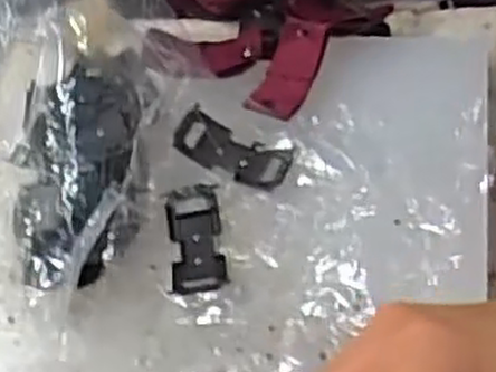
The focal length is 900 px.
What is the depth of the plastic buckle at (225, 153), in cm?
44.3
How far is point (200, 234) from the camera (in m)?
0.411
